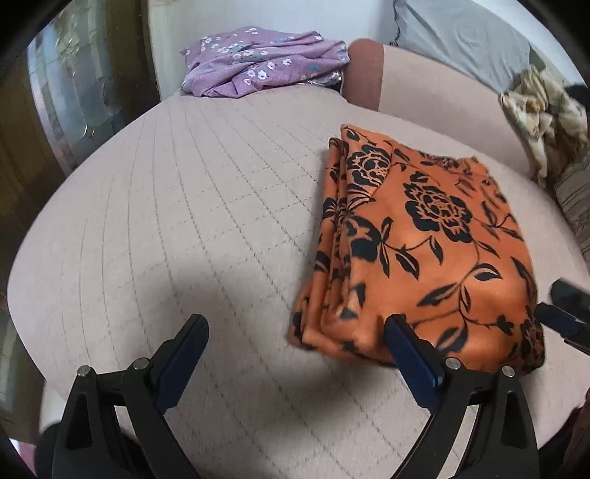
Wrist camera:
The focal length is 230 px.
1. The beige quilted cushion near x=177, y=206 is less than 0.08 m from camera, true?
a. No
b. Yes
a.
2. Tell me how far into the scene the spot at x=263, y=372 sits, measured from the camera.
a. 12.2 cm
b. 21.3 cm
a.
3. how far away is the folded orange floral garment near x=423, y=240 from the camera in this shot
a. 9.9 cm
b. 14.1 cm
b.
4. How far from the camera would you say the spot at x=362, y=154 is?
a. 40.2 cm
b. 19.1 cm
b.
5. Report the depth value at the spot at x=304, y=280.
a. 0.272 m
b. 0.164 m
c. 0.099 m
b.
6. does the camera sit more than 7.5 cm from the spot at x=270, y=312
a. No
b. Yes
b.
